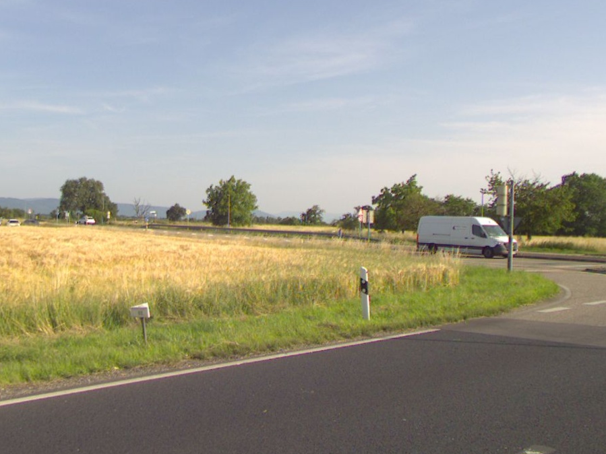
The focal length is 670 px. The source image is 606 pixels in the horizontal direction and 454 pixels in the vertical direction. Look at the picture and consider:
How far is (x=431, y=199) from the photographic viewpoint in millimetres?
80302

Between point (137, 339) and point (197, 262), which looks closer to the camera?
point (137, 339)

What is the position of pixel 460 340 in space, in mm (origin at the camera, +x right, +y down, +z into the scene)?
(2209, 1595, 10459)

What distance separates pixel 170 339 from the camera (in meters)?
8.95

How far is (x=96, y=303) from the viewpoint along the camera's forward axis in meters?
10.9

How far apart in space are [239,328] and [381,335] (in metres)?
2.14

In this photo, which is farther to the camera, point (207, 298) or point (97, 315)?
point (207, 298)

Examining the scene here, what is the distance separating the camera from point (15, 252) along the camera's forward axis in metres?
21.0

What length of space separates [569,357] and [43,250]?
17.2m

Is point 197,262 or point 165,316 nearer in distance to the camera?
point 165,316

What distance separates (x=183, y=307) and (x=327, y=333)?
355 cm

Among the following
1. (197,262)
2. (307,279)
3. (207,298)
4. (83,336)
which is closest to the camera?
(83,336)

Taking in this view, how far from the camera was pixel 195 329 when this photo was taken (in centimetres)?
1022

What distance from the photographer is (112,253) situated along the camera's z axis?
22001 mm

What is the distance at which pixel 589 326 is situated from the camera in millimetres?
12573

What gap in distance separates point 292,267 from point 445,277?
470 centimetres

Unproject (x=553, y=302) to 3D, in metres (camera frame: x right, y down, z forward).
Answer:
(5.72, 1.71, 17.35)

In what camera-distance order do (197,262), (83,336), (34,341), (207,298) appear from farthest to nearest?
(197,262) > (207,298) > (83,336) > (34,341)

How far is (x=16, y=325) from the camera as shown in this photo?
945cm

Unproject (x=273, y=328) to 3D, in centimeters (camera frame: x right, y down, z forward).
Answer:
(-47, 147, 1019)

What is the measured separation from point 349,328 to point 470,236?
37386mm

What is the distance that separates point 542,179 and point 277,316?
69.9 m

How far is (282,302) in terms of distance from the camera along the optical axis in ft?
47.9
